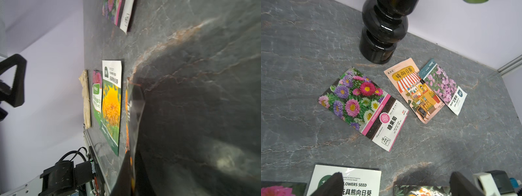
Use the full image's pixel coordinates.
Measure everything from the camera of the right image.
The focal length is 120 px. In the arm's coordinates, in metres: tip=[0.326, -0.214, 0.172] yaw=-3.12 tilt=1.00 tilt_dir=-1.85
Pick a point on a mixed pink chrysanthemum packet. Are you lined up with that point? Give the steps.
Mixed pink chrysanthemum packet: at (363, 107)
Spot straight below the gripper: (358, 177)
Offset right in the image ≈ -0.005 m, ignoring height (the point only appears right of the landing spot because of the viewpoint)
Offset up in the image ≈ 0.129 m
Image right, in the arm's axes = (cos(yaw), sin(yaw)) = (cos(-3.12), sin(-3.12)) = (-1.000, -0.022)
Image up, in the arm's axes = (-sin(yaw), cos(yaw)) = (0.022, -1.000)
Move = offset right × image right + offset up × image up = -0.005 × (-1.000, -0.022) + 0.129 × (0.022, -1.000) = (0.008, -0.129) m
Target = tip + move = (0.326, -0.214) + (0.008, -0.129) = (0.334, -0.343) m
Length of the move = √(0.008² + (-0.129)²) = 0.129 m
Lined up (within 0.02 m)? 0.129 ≥ 0.02, so no
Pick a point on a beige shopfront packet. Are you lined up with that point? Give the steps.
Beige shopfront packet: at (415, 91)
Spot straight below the gripper: (358, 177)
Offset right in the image ≈ 0.129 m
Offset up in the image ≈ 0.196 m
Image right, in the arm's axes = (cos(yaw), sin(yaw)) = (cos(-3.12), sin(-3.12)) = (-1.000, -0.022)
Image up, in the arm's axes = (-sin(yaw), cos(yaw)) = (0.022, -1.000)
Move = offset right × image right + offset up × image up = 0.129 × (-1.000, -0.022) + 0.196 × (0.022, -1.000) = (-0.125, -0.199) m
Target = tip + move = (0.326, -0.214) + (-0.125, -0.199) = (0.201, -0.413) m
Length of the move = √((-0.125)² + (-0.199)²) = 0.235 m
Lined up (within 0.02 m)? 0.235 ≥ 0.02, so no
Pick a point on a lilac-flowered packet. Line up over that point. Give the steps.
Lilac-flowered packet: at (443, 86)
Spot straight below the gripper: (358, 177)
Offset right in the image ≈ 0.238 m
Offset up in the image ≈ 0.243 m
Image right, in the arm's axes = (cos(yaw), sin(yaw)) = (cos(-3.12), sin(-3.12)) = (-1.000, -0.022)
Image up, in the arm's axes = (-sin(yaw), cos(yaw)) = (0.022, -1.000)
Move = offset right × image right + offset up × image up = 0.238 × (-1.000, -0.022) + 0.243 × (0.022, -1.000) = (-0.233, -0.248) m
Target = tip + move = (0.326, -0.214) + (-0.233, -0.248) = (0.093, -0.462) m
Length of the move = √((-0.233)² + (-0.248)²) = 0.340 m
Lined up already (within 0.02 m)? 0.340 ≥ 0.02, so no
